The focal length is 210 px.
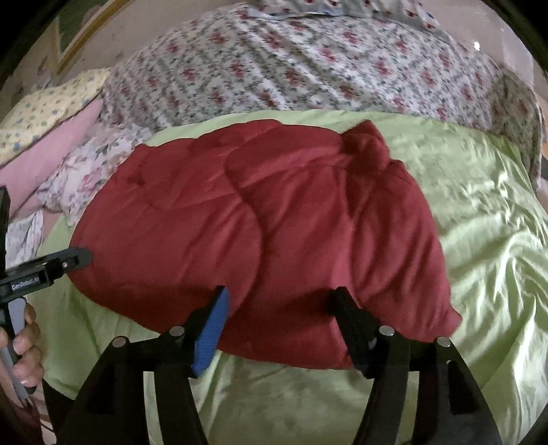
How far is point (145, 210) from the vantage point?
0.648ft

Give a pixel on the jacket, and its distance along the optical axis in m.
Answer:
(260,223), 0.158 m

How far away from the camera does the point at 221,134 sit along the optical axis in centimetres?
27.2

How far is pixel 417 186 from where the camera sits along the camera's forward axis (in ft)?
0.546

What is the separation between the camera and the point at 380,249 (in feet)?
0.442

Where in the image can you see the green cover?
(480, 240)

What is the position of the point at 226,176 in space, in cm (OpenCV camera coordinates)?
(-5.1, -5.8, 20.1)

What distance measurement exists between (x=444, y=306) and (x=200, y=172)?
0.254 m

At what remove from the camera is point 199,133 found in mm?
492

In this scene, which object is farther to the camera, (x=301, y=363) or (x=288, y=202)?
(x=288, y=202)

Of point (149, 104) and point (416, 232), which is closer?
point (416, 232)

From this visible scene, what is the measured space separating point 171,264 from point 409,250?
180mm

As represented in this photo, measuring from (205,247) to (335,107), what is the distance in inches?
20.24

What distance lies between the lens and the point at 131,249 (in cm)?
16.8

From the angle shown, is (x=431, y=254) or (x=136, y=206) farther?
(x=136, y=206)

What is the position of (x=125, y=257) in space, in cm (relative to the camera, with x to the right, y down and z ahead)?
(-14.9, 2.2, 16.5)

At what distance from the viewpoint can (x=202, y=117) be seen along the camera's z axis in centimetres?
53.9

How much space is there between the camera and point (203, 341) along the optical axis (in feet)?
0.240

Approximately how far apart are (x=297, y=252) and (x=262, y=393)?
0.430 ft
